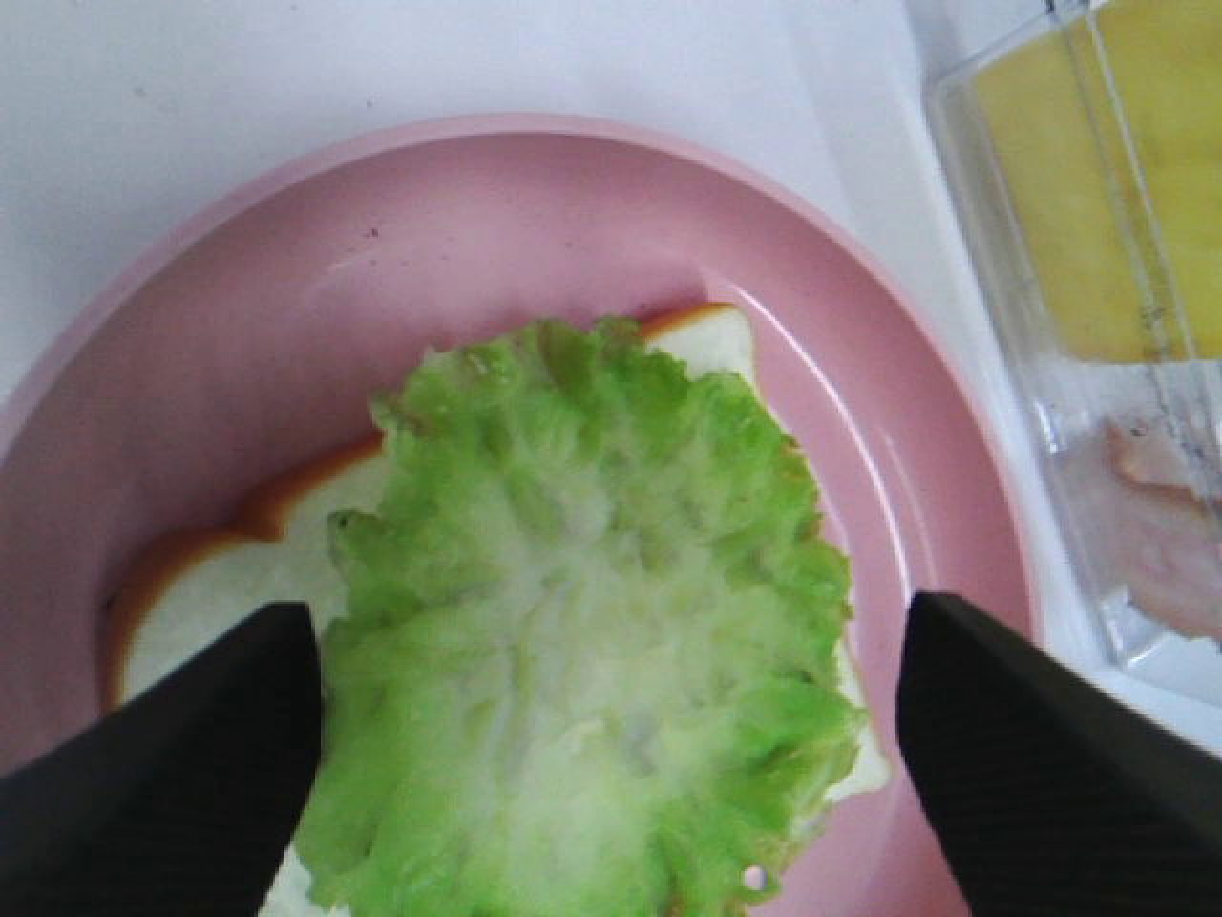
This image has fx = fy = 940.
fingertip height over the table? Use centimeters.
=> 7.0
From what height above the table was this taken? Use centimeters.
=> 17.8
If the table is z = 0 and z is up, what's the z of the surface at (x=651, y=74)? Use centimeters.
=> 0.0
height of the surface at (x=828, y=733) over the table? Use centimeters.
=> 3.2
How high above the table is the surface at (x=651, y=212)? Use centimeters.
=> 2.1
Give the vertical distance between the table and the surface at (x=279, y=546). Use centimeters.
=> 2.4
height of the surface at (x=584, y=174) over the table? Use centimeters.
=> 2.5
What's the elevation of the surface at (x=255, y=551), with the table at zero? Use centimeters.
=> 2.3
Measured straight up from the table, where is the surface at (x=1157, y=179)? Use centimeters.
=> 5.6
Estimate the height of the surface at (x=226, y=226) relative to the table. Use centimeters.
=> 3.0
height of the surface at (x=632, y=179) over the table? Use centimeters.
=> 2.7
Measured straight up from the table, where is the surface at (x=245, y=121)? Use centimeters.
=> 0.0
